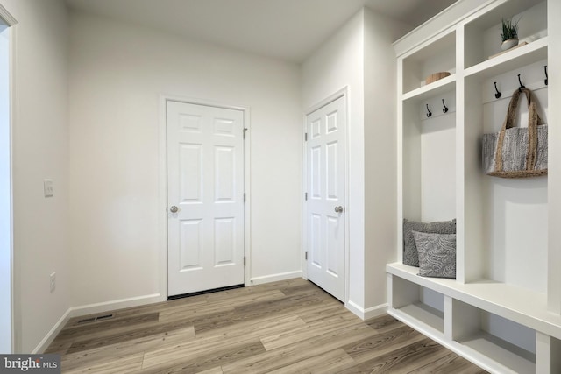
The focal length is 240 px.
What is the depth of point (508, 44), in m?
1.547
